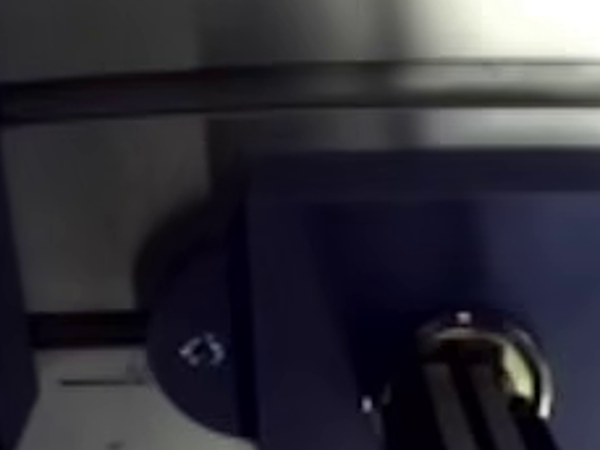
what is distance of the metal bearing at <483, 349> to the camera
175 mm
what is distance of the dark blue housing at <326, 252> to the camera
173 mm
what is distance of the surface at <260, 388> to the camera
183 mm
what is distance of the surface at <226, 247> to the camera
188 mm
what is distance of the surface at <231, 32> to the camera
183 mm
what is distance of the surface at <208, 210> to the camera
197 mm
